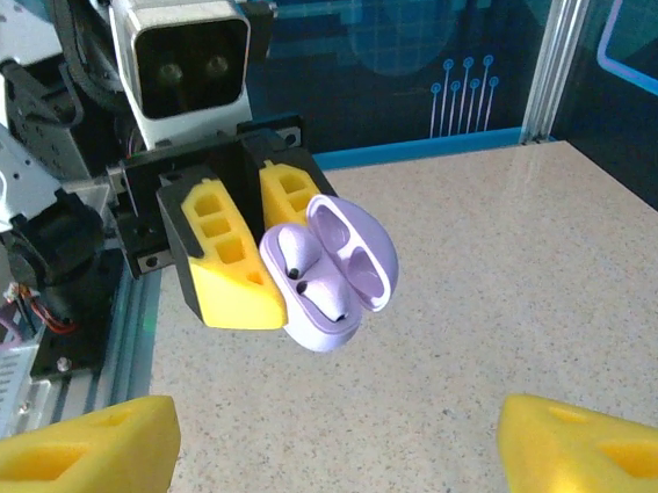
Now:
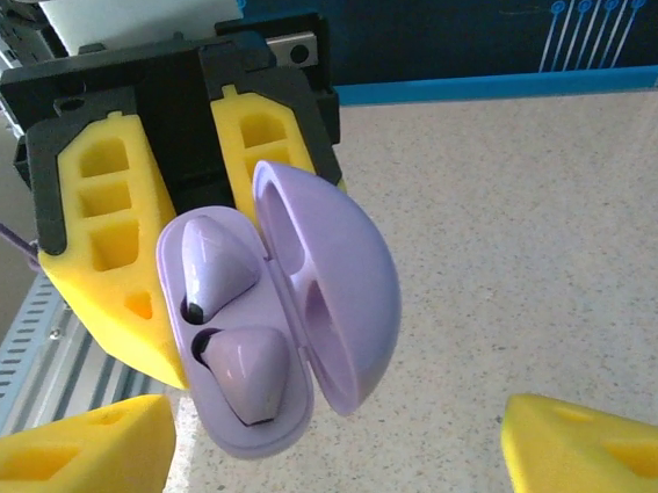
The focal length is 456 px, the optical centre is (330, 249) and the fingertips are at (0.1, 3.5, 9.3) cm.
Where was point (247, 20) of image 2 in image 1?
[256, 121]
